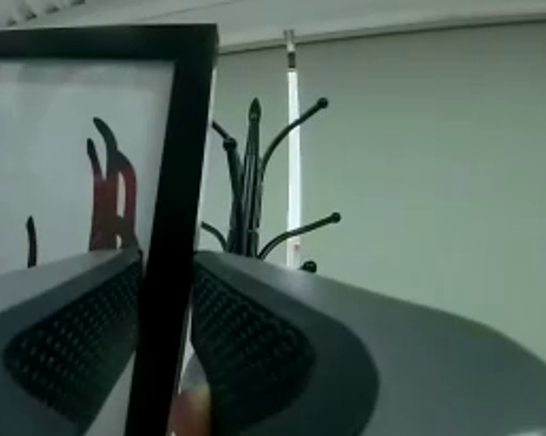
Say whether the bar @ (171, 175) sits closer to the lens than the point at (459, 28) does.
Yep.
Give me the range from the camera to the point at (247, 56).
1.462 metres.
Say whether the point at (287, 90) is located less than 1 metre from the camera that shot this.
Nope.
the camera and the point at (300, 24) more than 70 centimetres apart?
Yep.
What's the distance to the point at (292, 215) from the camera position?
1.149 metres.
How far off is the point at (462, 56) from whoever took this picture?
1.288 metres.
